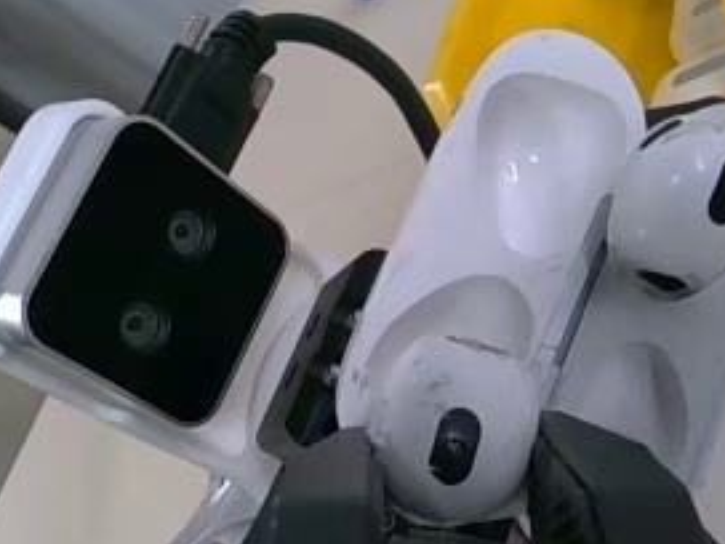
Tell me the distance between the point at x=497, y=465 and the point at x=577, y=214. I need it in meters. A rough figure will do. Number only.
0.04
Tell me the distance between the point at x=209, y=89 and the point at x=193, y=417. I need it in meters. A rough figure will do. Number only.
0.08
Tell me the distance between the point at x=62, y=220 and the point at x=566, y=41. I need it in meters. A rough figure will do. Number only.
0.09
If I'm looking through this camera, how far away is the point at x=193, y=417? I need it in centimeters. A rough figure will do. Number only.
19
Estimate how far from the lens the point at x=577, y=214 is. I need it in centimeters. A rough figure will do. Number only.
12
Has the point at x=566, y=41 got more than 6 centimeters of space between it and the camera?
Yes
